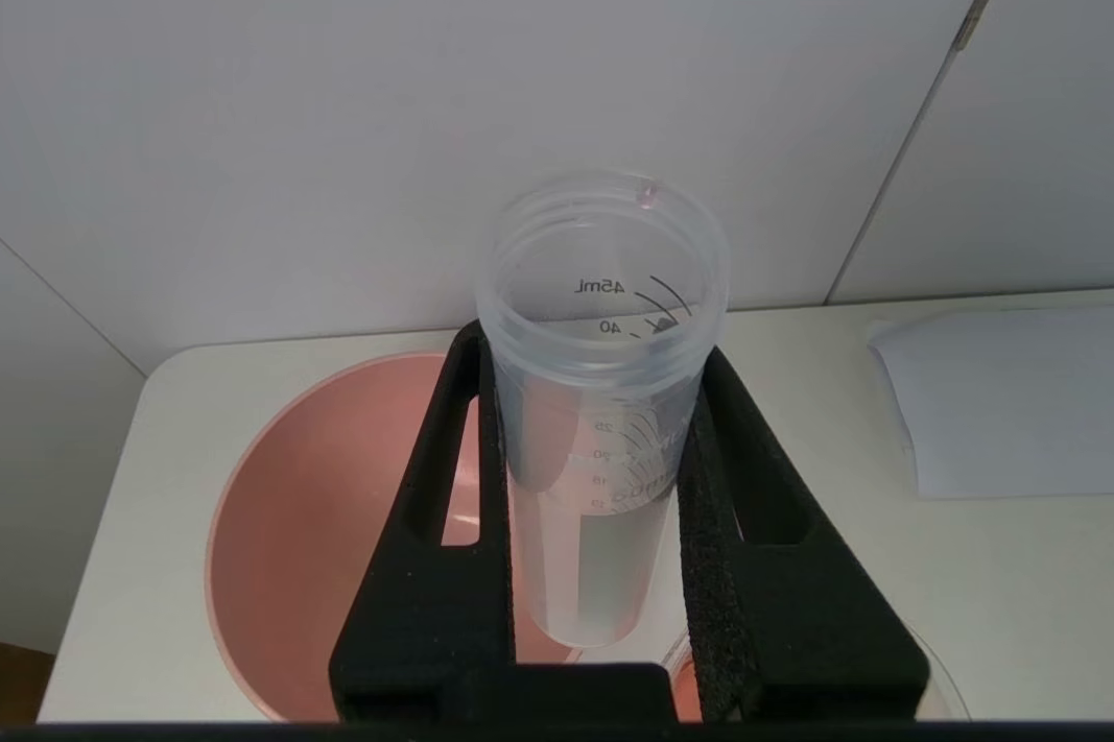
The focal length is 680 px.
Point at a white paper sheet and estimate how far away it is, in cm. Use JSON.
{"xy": [1045, 393], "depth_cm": 33.4}
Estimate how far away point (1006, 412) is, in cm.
33.1
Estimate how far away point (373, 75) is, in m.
0.24
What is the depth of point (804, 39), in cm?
24.3
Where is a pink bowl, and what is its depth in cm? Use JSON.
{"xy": [311, 487], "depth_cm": 29.1}
